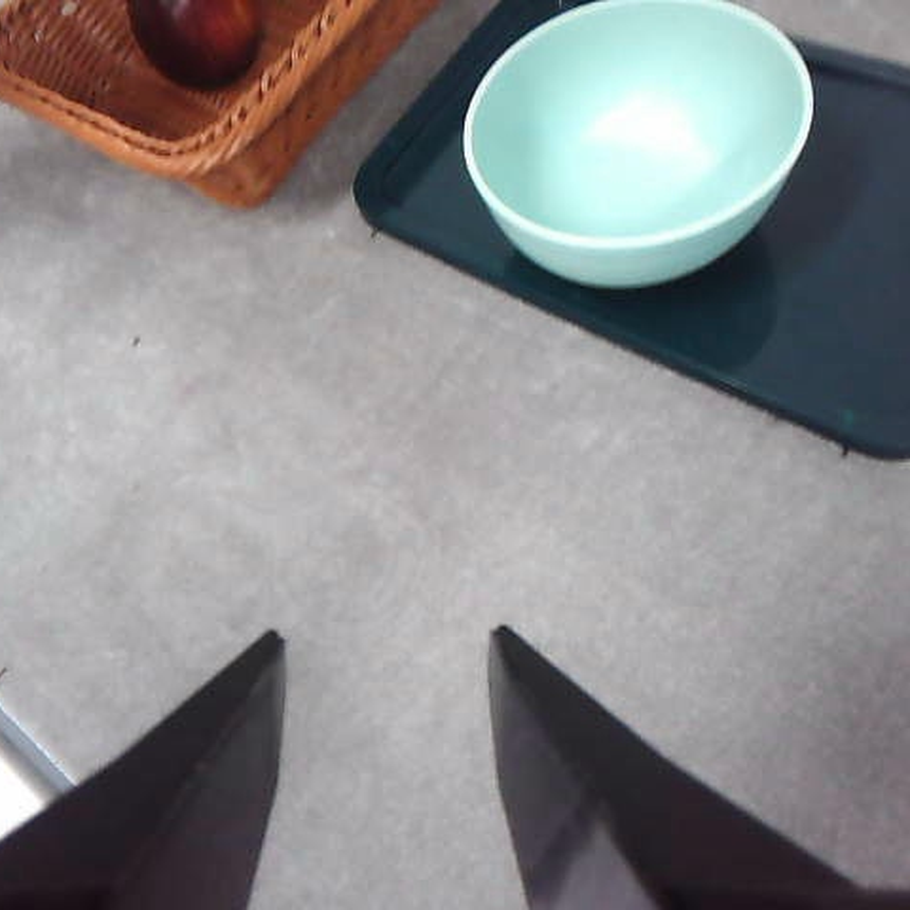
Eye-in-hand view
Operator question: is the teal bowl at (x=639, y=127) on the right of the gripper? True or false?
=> True
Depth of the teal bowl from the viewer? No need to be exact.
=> It's 14 in away.
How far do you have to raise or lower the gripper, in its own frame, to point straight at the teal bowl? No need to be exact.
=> About 3 in up.
